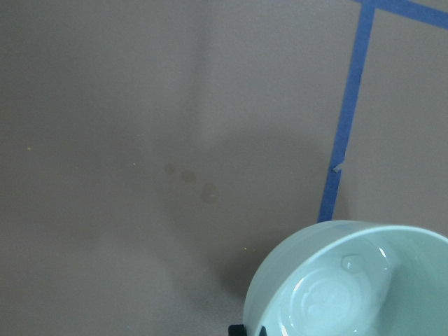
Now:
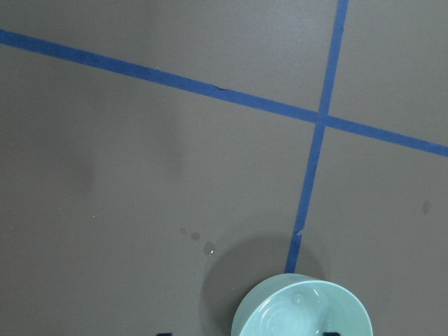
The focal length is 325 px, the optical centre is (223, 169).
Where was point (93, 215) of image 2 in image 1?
[29, 146]
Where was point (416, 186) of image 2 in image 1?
out of view
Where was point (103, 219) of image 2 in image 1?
[46, 151]
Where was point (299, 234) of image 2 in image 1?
[338, 170]
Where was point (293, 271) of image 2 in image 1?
[329, 221]
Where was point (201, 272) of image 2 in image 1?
[199, 227]
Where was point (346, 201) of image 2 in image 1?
[403, 122]
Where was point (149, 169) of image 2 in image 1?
[111, 71]
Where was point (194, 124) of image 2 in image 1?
out of view
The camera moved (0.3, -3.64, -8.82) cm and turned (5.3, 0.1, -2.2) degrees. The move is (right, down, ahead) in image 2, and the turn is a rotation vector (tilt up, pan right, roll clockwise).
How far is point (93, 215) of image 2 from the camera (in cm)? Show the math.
In image 1: (29, 146)
Lens distortion: small
With the camera's turn undone = (29, 146) rotated by (-5.3, -0.1, 2.2) degrees = (29, 169)
Parallax in x = 29 − 93 = -64 px
Pixels from centre = 29 − 223 = -194 px
Depth = (focal length × move right − pixels from centre × move ahead) / parallax = (325 × 0.3 − (-194) × (-8.82)) / (-64) = (97.5 − 1711.08) / (-64) = -1613.58 / (-64) = 25.2 cm
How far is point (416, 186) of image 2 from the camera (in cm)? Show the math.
In image 1: out of view, so can't triangulate
Depth ≈ 31.6 cm
